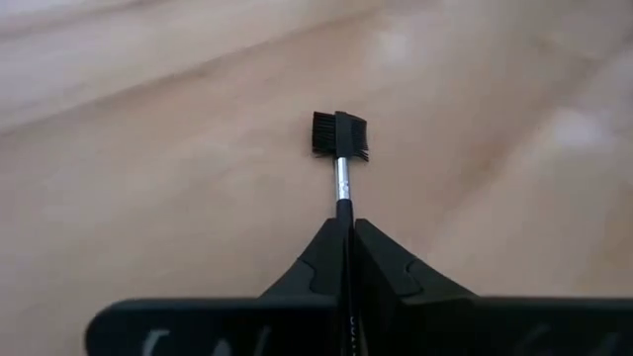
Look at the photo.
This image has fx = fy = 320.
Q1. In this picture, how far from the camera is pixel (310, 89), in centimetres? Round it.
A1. 16 cm

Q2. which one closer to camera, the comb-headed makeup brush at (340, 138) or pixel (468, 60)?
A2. the comb-headed makeup brush at (340, 138)

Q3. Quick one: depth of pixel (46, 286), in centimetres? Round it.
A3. 9 cm

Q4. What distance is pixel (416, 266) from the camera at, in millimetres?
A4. 72 mm

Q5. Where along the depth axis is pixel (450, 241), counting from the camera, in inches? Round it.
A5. 5 in

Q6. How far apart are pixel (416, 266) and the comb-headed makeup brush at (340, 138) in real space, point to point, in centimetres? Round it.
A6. 8 cm

